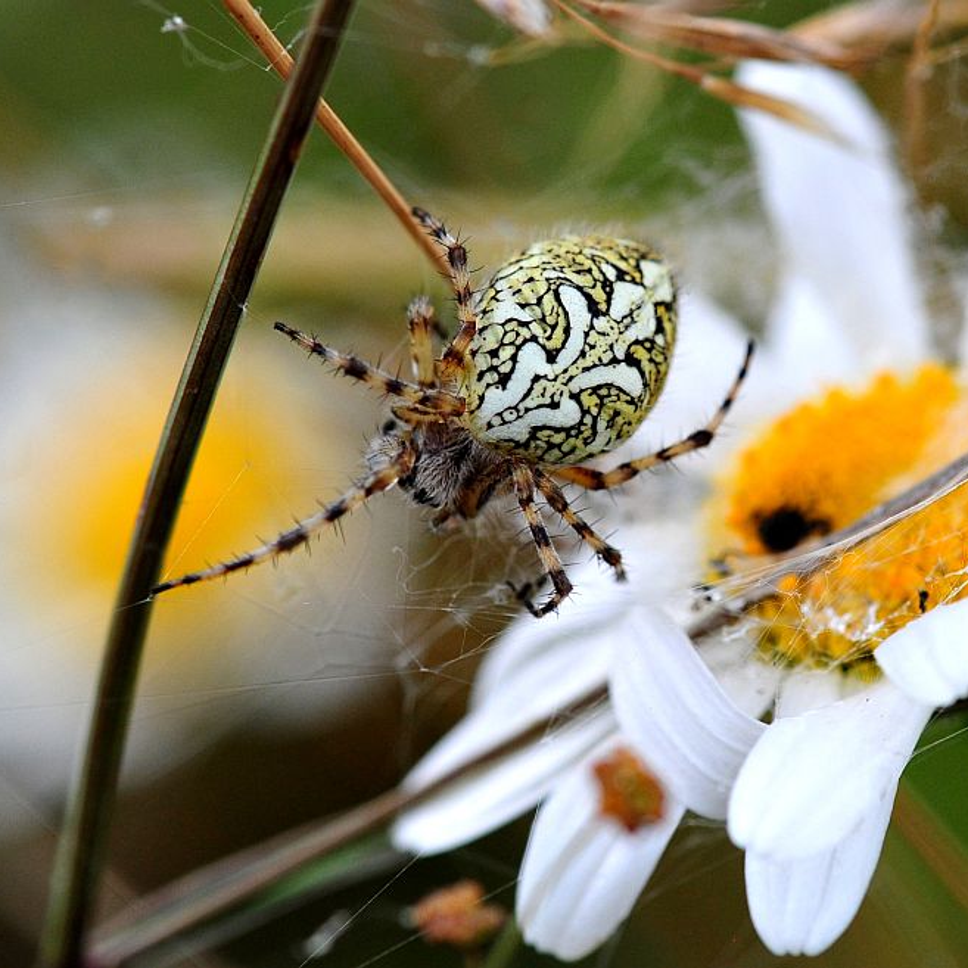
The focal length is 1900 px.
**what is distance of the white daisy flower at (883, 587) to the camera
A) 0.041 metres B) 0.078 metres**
B)

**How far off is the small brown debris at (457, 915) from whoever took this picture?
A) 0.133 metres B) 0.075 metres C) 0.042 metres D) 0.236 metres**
B)

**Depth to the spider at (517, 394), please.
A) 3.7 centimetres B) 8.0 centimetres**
B)

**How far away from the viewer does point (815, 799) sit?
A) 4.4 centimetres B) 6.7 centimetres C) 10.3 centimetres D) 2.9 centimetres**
B)

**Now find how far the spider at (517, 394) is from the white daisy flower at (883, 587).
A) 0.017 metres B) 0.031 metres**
A)

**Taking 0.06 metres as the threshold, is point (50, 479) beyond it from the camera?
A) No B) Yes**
B)

